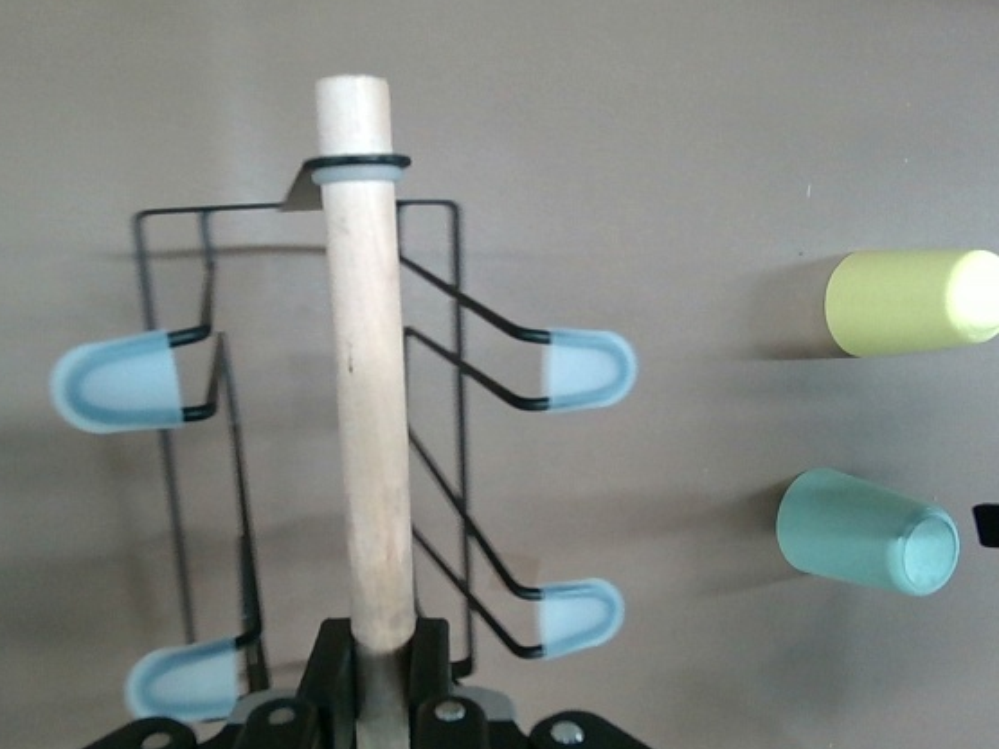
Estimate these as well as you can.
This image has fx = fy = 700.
> narrower than 9 centimetres, the light blue cup at (845,530)? Return a boolean.
True
> How far is the light blue cup at (845,530) from the yellow cup at (897,301) in centimetres?
14.8
